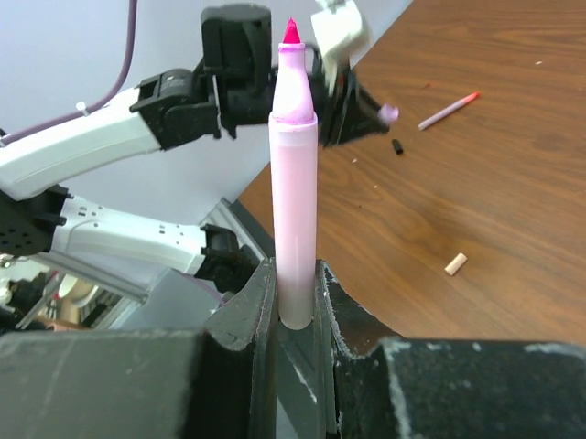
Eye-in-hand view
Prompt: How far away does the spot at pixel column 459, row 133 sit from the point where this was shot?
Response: 566 mm

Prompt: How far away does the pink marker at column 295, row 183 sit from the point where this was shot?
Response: 109 mm

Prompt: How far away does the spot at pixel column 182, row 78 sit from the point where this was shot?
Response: 380 mm

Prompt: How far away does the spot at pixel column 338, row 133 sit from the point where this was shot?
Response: 415 mm

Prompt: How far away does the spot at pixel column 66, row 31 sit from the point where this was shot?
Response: 580 mm

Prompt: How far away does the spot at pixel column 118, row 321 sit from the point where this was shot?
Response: 881 mm

